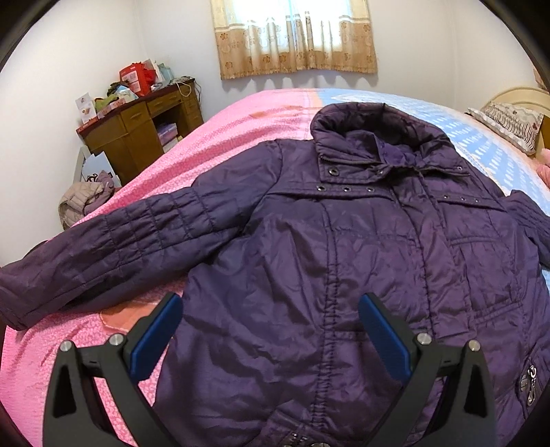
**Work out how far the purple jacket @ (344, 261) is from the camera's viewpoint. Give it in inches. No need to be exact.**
6

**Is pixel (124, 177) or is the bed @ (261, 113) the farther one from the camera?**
pixel (124, 177)

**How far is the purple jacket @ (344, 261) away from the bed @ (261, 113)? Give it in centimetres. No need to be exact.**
59

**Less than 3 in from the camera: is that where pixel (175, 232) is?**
no

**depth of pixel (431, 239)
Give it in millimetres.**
156

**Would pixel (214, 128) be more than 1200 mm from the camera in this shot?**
no

